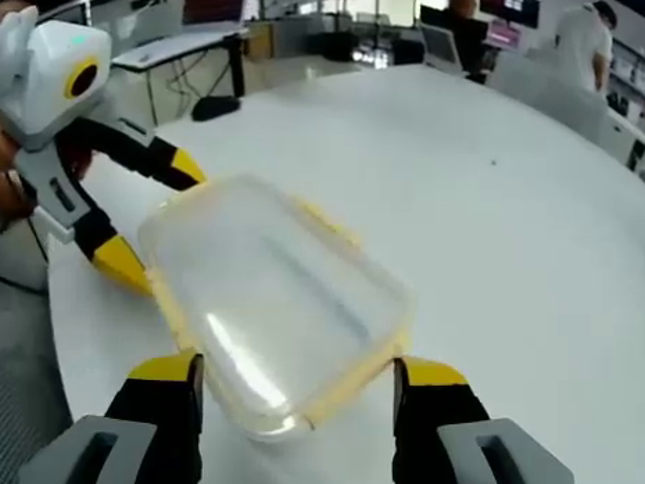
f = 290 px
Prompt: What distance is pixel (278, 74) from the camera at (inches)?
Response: It's roughly 135.2 in from the lens.

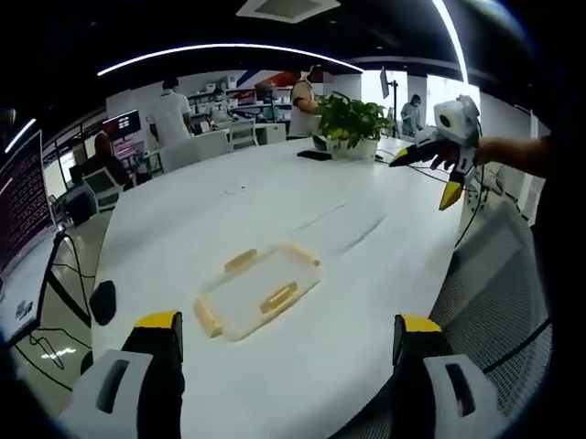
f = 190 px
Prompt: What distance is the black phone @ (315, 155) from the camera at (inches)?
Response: It's roughly 34.2 in from the lens.

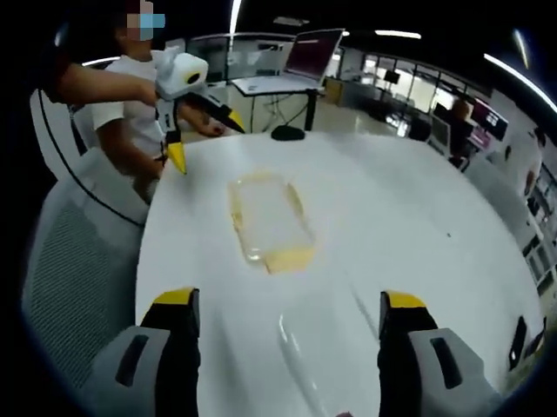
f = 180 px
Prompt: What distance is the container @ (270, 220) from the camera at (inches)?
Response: It's roughly 11.3 in from the lens.

